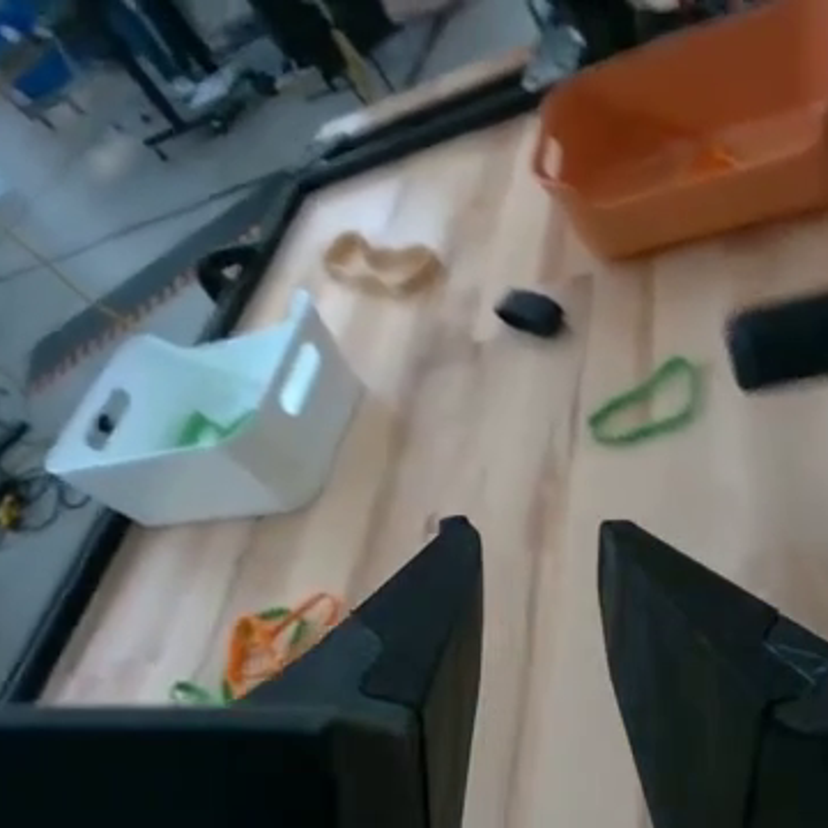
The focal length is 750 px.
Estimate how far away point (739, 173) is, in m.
0.436
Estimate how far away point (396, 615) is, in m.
0.074
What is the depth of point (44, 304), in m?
3.697
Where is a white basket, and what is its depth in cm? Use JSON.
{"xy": [178, 405], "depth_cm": 61.1}
